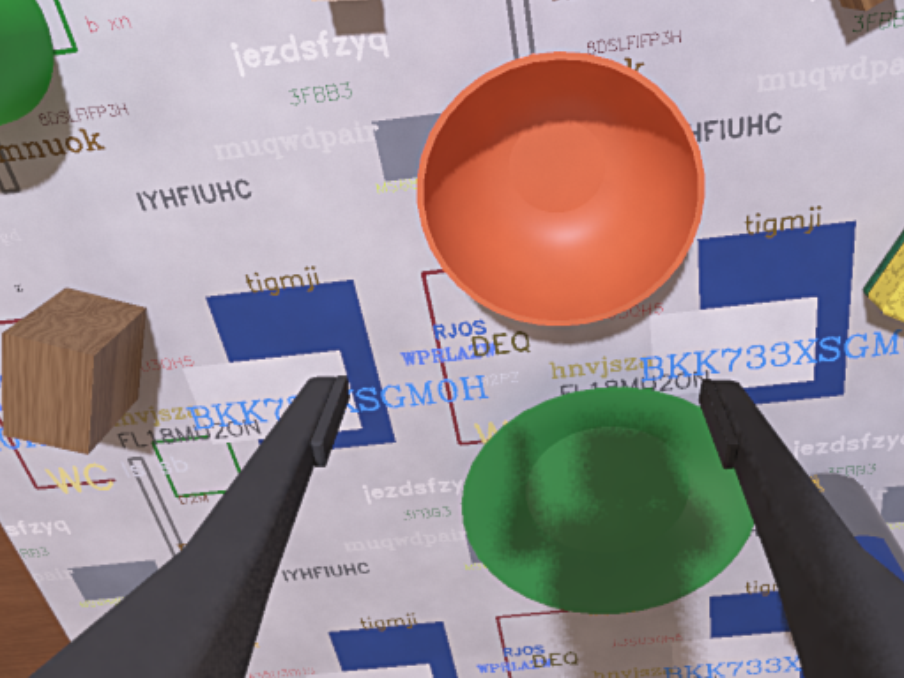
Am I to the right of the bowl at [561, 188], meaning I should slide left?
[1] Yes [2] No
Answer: 2
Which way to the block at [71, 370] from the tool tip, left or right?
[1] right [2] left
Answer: 2
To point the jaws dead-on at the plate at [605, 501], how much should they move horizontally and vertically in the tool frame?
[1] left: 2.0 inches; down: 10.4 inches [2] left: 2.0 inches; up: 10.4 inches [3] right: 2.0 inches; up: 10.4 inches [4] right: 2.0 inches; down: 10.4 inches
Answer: 4
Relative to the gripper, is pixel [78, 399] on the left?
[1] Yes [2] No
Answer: 1
